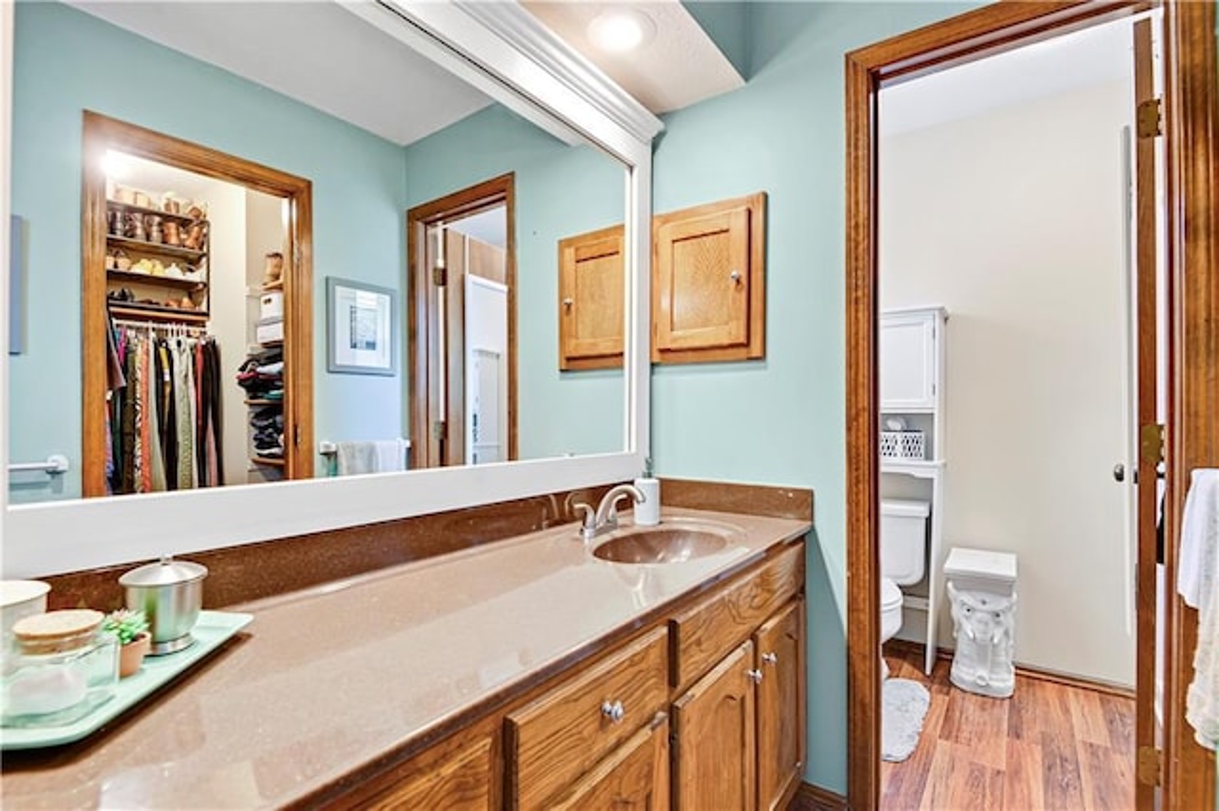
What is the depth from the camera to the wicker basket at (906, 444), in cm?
282.2
